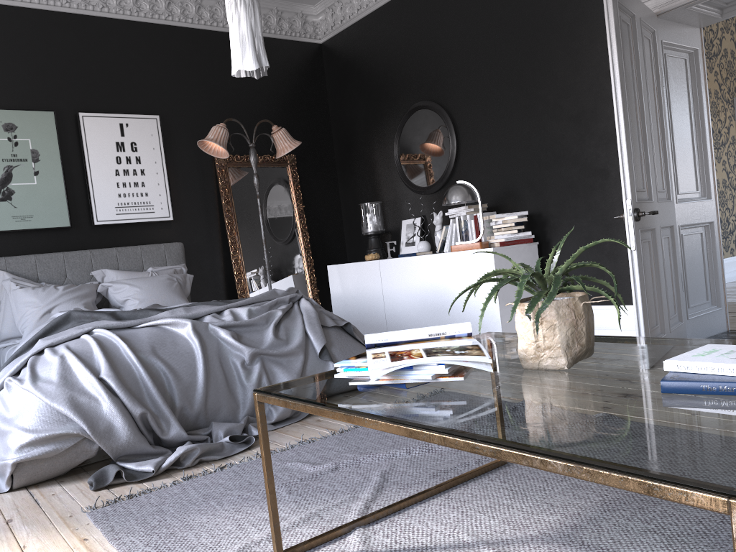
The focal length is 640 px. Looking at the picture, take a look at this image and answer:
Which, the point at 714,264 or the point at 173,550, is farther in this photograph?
the point at 714,264

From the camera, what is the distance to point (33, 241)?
5719mm

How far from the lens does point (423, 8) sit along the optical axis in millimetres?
6215

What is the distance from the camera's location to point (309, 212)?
7462mm

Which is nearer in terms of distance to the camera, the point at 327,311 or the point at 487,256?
the point at 327,311

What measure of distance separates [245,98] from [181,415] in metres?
4.48

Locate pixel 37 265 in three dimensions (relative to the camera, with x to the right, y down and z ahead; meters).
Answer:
(-2.90, -0.20, 5.58)

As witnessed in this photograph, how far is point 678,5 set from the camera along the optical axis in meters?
4.31

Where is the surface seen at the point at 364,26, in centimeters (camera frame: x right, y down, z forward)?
(-4, -286, 697)

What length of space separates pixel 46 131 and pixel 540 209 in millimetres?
4457

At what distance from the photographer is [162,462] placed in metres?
3.15

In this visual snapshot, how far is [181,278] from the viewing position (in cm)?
596

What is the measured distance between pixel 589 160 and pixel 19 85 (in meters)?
4.97

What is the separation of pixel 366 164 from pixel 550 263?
5637mm

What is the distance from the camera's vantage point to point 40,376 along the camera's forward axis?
335 centimetres

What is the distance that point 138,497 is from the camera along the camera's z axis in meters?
2.80

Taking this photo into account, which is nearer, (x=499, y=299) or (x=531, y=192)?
(x=499, y=299)

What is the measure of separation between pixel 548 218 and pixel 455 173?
3.82ft

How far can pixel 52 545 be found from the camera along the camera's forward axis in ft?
7.84

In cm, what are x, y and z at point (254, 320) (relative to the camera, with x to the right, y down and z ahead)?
(-72, 20, 403)

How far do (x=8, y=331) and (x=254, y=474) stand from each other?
3.37 metres

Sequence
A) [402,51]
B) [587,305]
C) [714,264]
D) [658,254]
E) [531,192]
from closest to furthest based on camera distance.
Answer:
[587,305]
[658,254]
[714,264]
[531,192]
[402,51]

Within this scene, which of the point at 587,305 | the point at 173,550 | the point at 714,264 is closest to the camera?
the point at 587,305
